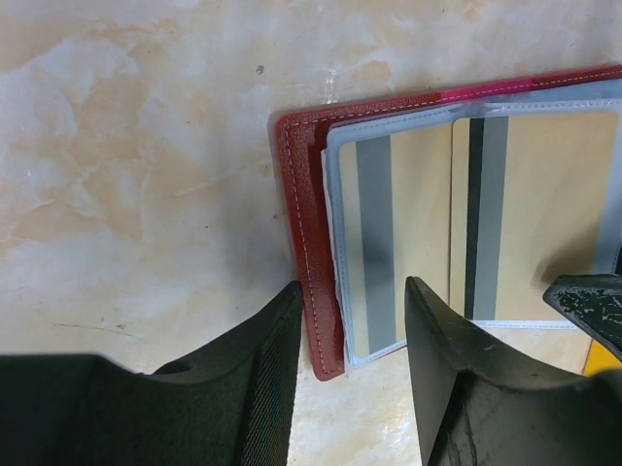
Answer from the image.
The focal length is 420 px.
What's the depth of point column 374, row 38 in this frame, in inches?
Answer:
The depth is 5.1 in.
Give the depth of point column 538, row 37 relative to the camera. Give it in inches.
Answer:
5.9 in or so.
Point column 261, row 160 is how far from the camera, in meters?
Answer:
0.131 m or so.
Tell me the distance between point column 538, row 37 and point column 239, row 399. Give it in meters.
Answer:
Close to 0.163 m.
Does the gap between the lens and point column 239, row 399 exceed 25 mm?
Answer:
Yep
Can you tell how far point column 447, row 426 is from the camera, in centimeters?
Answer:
Point column 447, row 426 sits about 7.2 cm away.
